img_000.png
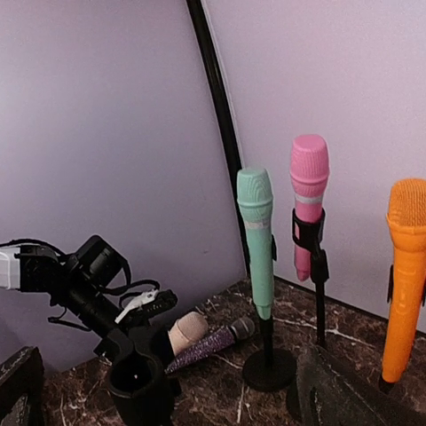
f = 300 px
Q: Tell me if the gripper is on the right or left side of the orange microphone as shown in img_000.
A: left
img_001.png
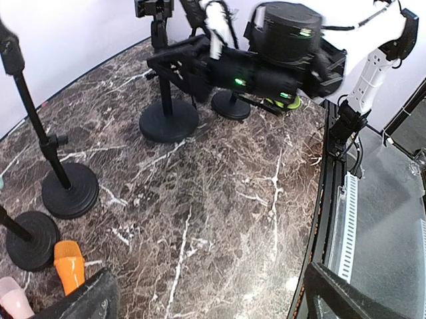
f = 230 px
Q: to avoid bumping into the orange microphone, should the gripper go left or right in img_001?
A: right
